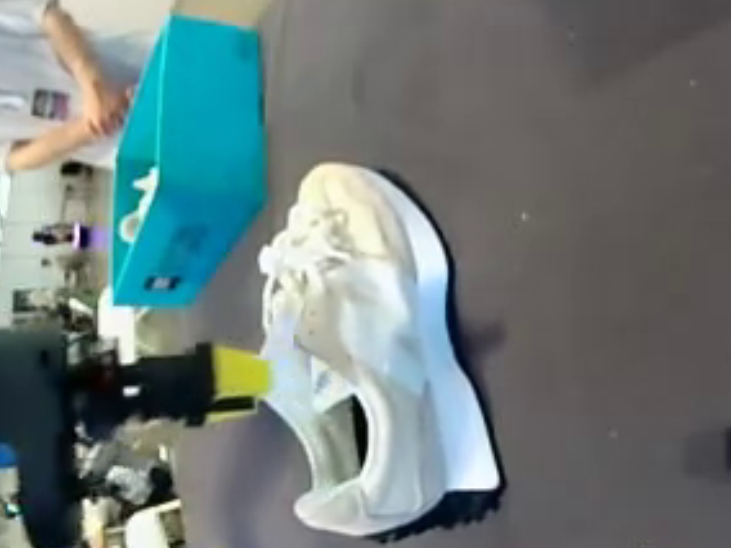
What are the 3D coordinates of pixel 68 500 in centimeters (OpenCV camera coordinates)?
(-14.6, 9.9, 21.4)

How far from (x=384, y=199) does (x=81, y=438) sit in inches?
10.04

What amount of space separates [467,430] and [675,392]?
133 mm

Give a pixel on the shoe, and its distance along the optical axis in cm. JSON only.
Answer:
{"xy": [377, 358], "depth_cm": 31.3}

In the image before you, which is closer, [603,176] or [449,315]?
[603,176]

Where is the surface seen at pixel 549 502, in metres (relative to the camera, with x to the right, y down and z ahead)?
(0.108, 0.134, 0.286)

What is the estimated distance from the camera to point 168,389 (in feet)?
0.876

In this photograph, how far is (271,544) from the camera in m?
0.615

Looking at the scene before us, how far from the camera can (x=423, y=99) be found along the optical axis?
413mm

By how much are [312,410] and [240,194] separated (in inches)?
13.98

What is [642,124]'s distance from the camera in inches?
10.12

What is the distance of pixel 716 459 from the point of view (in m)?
0.206

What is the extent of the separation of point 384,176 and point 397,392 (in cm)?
20.6

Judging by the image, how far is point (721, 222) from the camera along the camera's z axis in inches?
8.57

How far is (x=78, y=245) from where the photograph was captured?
7841mm

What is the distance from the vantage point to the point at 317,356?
1.002 ft

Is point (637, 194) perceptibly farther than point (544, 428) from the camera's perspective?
No

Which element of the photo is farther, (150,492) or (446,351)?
(150,492)
